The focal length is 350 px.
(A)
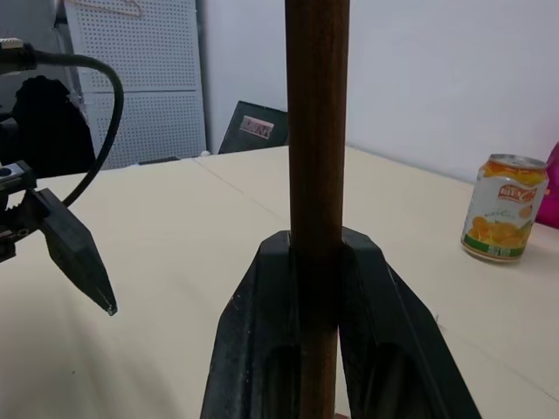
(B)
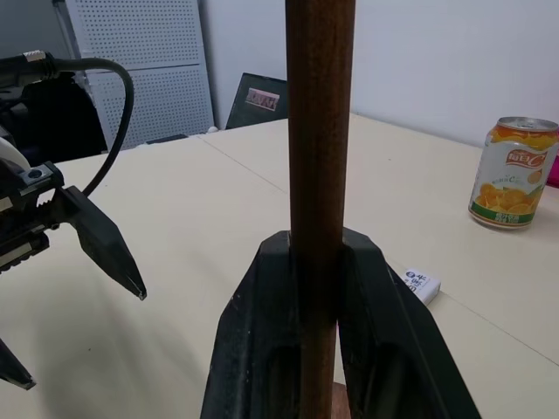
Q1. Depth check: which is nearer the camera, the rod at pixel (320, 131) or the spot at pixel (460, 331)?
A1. the rod at pixel (320, 131)

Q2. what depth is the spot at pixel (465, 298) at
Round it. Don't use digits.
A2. twenty-nine centimetres

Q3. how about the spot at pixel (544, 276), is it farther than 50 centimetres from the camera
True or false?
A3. false

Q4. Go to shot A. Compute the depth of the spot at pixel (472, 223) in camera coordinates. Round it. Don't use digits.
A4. thirty-eight centimetres

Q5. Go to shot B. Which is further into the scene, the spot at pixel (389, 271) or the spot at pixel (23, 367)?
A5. the spot at pixel (23, 367)

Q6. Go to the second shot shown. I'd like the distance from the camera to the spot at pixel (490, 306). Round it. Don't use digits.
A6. twenty-eight centimetres

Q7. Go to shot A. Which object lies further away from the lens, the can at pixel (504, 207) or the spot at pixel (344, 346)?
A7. the can at pixel (504, 207)

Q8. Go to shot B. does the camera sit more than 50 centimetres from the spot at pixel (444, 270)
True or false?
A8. false

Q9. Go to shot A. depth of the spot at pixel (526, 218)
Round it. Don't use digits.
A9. thirty-five centimetres

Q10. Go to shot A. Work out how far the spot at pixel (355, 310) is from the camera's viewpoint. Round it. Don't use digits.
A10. seven centimetres

